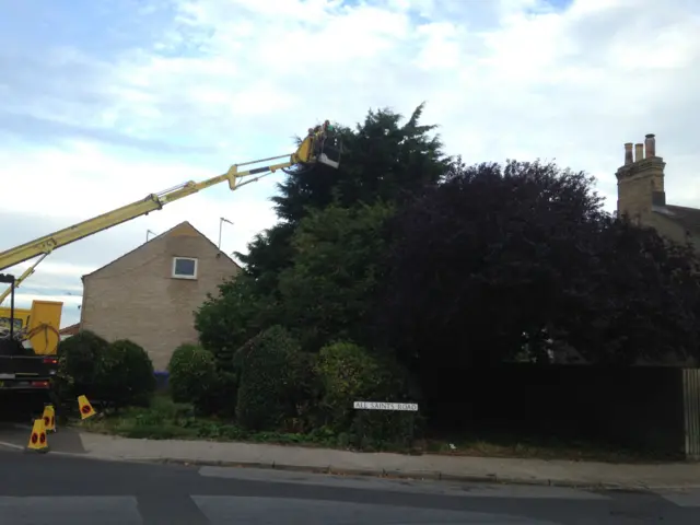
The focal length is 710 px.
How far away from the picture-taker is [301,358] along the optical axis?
1548 cm

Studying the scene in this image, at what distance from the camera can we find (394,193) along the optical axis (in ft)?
68.1

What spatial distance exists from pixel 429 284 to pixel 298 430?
4.22m

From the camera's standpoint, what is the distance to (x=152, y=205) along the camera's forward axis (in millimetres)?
20422

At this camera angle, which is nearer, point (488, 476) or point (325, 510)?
point (325, 510)

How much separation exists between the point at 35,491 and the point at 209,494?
2096mm

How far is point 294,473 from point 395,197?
917 cm

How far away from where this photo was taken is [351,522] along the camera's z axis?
7.66 metres

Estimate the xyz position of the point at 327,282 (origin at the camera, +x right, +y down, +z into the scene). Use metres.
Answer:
(-0.54, 0.49, 17.33)

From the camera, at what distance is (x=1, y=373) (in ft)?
48.6

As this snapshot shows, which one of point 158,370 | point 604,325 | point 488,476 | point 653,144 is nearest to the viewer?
point 488,476

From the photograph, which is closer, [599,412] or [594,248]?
[594,248]

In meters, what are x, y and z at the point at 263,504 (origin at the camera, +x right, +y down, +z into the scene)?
(-1.04, 2.89, 8.51)

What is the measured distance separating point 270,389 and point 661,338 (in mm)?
7896

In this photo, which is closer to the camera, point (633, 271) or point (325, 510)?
point (325, 510)

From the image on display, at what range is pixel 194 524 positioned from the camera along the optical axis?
725 centimetres

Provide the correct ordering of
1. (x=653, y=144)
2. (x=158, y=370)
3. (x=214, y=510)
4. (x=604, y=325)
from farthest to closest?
(x=158, y=370) → (x=653, y=144) → (x=604, y=325) → (x=214, y=510)

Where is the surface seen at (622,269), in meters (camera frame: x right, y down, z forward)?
(5.10, 0.13, 13.34)

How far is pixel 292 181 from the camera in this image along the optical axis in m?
23.5

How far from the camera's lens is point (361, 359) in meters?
14.9

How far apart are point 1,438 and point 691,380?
13864 millimetres

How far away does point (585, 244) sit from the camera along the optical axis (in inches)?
521

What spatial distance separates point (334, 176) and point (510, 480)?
43.4 ft
